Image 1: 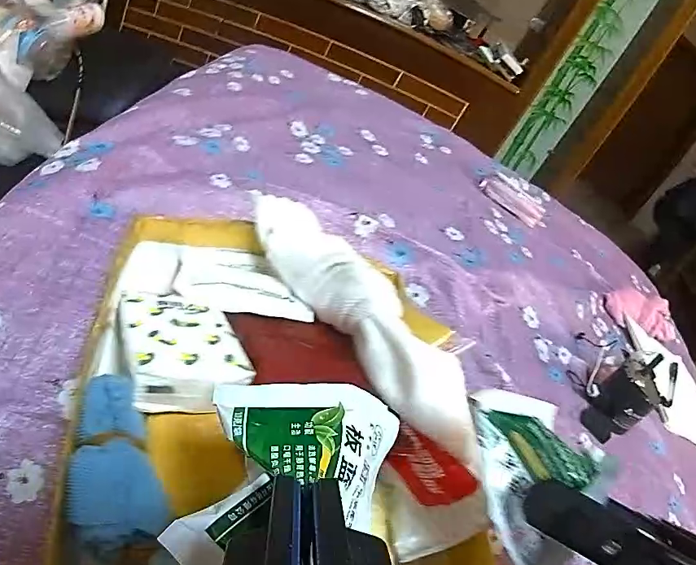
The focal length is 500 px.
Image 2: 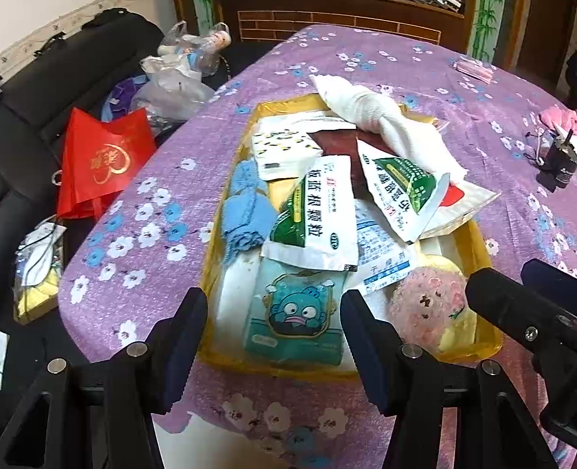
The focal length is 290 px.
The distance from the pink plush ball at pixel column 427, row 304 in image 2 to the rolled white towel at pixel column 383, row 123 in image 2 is 0.157 metres.
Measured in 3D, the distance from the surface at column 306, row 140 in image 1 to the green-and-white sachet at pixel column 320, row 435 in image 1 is 0.469 metres.
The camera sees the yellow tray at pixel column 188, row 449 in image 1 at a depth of 0.195 metres.
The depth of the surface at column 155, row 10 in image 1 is 1.169 metres.
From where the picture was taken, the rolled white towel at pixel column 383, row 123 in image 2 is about 0.229 metres away.
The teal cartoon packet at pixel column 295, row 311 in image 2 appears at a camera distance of 0.161 metres.
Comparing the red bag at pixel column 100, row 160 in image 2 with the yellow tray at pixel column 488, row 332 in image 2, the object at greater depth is the red bag.
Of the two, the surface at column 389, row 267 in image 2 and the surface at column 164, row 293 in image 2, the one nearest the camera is the surface at column 389, row 267 in image 2.
